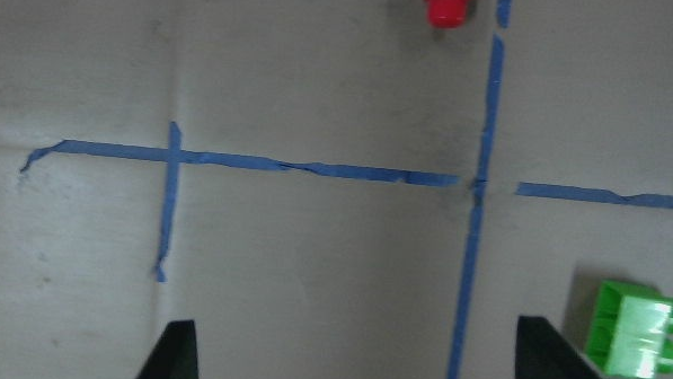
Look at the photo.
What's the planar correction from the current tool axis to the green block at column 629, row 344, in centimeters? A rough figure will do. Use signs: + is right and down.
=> (+22, +11)
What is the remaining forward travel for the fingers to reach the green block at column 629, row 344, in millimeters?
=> 209
